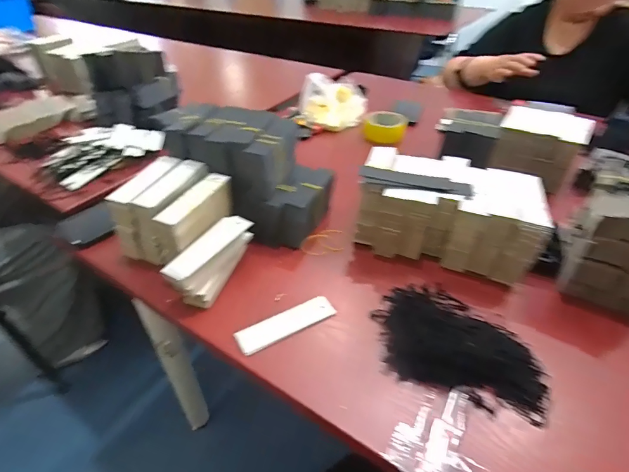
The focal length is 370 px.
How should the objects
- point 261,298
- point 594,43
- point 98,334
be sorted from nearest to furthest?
point 261,298, point 98,334, point 594,43

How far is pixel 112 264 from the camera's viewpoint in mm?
535

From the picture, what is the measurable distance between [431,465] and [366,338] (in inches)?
5.97

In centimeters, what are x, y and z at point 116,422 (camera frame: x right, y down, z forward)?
(-64.0, 59.9, 113.8)

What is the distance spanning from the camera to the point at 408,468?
34.3 centimetres

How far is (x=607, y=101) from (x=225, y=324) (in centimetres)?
171.6

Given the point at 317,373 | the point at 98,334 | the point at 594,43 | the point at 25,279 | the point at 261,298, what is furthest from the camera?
the point at 594,43

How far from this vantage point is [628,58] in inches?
55.38

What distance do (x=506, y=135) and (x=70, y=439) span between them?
1.434m

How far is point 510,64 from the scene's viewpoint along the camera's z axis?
45.05 inches

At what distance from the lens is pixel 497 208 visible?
1.649 ft

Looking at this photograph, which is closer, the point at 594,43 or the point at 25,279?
the point at 25,279

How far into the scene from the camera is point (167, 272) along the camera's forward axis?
0.439 meters

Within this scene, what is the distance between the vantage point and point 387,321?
1.566 ft

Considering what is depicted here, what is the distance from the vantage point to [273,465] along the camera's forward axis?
1.187 meters

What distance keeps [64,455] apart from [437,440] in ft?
3.950

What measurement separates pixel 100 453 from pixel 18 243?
68.7cm

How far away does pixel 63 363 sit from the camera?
1.229 meters

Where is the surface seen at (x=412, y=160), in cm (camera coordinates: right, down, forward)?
(15.4, -12.1, 60.3)

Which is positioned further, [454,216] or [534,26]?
[534,26]

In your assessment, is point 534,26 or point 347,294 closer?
point 347,294

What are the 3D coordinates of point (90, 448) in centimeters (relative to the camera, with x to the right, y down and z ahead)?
(-69.3, 65.6, 108.8)

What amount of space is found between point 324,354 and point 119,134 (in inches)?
25.93
